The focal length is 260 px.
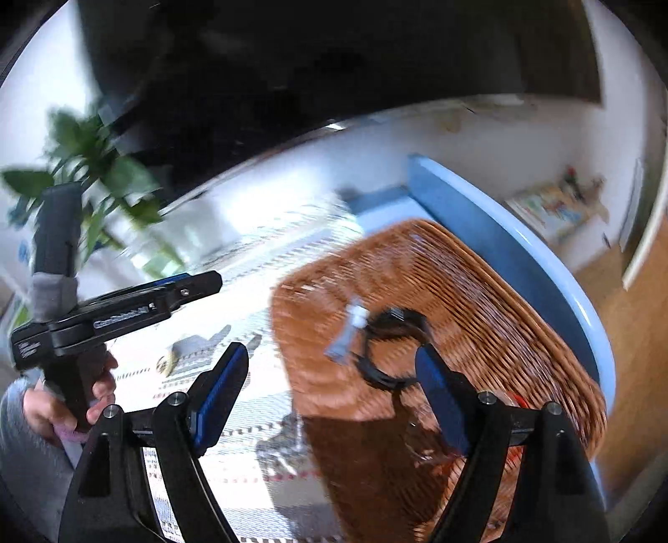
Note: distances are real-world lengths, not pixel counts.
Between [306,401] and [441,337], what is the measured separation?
0.139 m

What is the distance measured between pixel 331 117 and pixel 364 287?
20.0cm

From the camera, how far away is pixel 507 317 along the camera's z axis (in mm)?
173

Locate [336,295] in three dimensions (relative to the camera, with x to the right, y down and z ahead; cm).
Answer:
(0.4, 2.0, 27.5)

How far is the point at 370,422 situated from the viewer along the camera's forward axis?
19.1 cm

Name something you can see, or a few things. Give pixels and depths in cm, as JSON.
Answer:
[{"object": "black watch", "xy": [388, 347], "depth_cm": 22.7}, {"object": "wicker basket", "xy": [480, 301], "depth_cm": 20.1}, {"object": "blue table", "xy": [522, 267], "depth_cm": 19.0}, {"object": "pale hair clip", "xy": [349, 336], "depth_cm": 24.4}]

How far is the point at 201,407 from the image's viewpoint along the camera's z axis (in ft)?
0.219

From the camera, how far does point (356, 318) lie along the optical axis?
0.255 meters

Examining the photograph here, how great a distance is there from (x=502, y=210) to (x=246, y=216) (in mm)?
398

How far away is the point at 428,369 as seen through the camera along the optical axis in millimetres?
95

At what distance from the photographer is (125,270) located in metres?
0.434

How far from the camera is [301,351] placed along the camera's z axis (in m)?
0.211

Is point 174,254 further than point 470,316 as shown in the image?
Yes

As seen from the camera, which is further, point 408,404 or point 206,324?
point 206,324

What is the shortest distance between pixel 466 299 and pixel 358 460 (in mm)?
171

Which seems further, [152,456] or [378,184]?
[378,184]

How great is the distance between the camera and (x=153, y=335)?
15.01 inches

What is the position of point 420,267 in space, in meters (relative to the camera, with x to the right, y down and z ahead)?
(0.098, -0.011, 0.275)
